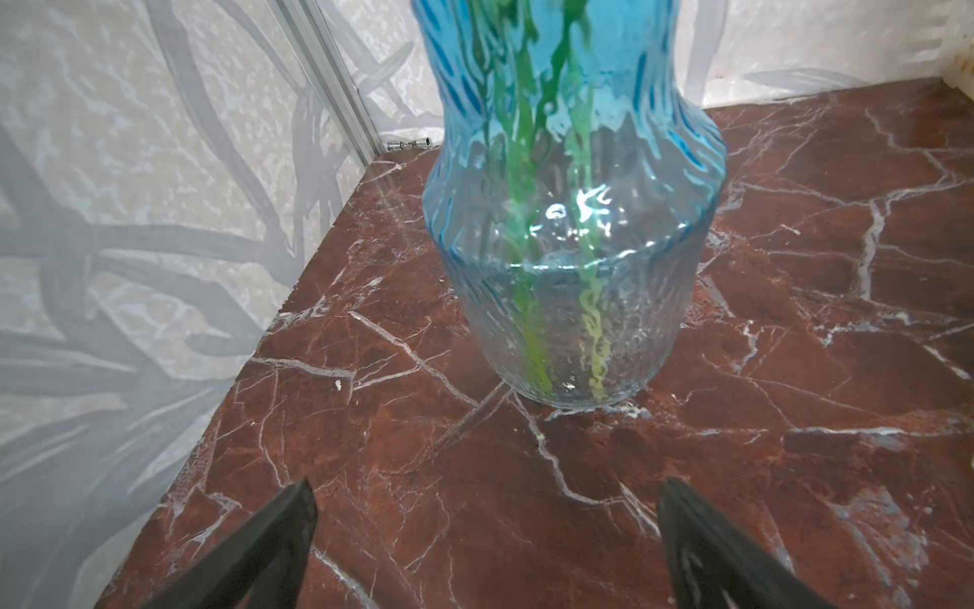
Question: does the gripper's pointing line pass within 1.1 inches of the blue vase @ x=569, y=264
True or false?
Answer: False

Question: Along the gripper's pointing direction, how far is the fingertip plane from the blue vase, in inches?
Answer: 1.6 inches

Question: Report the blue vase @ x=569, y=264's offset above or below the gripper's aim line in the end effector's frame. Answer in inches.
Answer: 1.9 inches up

